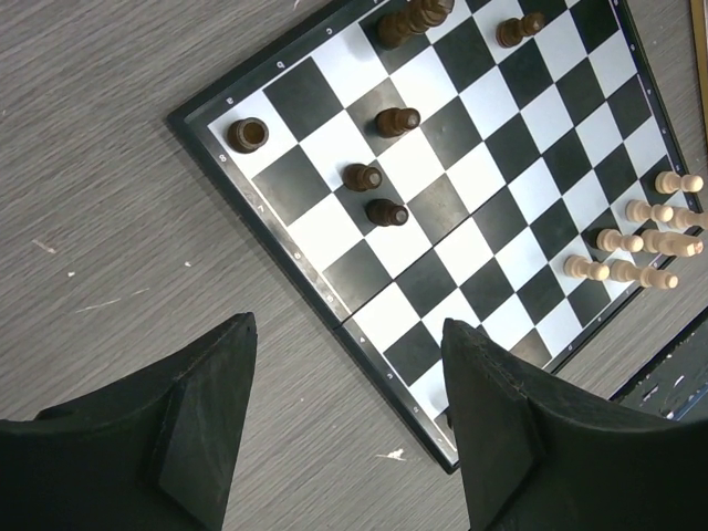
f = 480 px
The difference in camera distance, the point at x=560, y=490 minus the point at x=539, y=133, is -23.7 cm.
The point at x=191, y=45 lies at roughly 24.0 cm from the camera.
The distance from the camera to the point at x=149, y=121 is 24.0 cm.
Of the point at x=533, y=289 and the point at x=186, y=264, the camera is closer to the point at x=186, y=264.
